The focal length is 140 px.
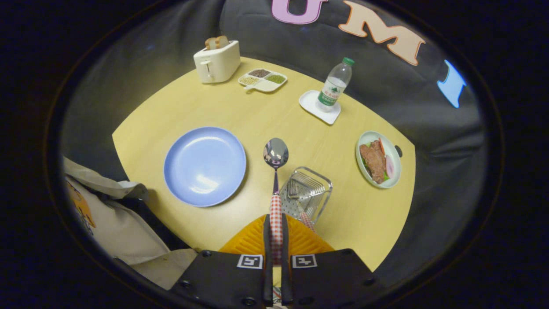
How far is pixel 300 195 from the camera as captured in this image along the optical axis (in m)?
0.30

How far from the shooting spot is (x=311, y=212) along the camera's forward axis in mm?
281

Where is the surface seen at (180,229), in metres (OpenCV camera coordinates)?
(-0.228, 0.204, 0.244)

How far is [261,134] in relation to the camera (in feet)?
1.24

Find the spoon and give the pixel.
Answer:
[276,171]

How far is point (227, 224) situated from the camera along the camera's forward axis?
0.27 metres

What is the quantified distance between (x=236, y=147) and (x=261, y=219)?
9.55 inches

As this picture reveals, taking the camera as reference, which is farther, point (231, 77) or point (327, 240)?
point (231, 77)

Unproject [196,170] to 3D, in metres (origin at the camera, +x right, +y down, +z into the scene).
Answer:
(-0.190, 0.042, 0.313)

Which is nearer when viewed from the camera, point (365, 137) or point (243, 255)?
point (243, 255)

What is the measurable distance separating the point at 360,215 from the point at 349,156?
0.632ft

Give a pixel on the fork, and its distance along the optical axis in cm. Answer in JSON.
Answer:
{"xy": [295, 196], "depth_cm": 30.4}

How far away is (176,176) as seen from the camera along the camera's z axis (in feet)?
0.97

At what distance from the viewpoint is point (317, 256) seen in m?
0.06

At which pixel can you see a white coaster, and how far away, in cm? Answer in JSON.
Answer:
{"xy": [319, 106], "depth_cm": 42.2}

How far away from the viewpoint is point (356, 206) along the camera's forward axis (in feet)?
1.00

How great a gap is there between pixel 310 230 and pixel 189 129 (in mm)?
419

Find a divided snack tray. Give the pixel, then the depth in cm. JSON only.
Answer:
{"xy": [262, 79], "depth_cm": 46.8}

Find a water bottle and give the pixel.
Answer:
[334,84]

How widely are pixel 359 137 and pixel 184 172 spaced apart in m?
0.48

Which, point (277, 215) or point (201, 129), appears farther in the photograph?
point (201, 129)

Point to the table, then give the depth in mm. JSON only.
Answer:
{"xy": [239, 114], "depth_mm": 406}

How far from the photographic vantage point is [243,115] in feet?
1.33
